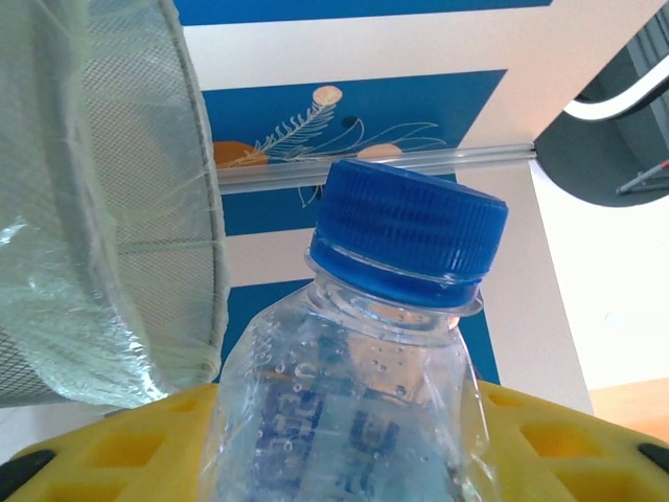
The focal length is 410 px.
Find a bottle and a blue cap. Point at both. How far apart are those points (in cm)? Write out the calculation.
Bottle: at (349, 400), depth ≈ 7.8 cm
Blue cap: at (410, 237), depth ≈ 7.1 cm
Offset across the image ≈ 3.2 cm
Depth offset = 7.8 − 7.1 = 0.7 cm
Straight-line distance = √(offset across the image² + depth offset²) = √(3.2² + 0.7²) = 3.3 cm
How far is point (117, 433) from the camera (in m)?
0.070
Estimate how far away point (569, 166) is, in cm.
214.6
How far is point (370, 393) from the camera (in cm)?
7.9
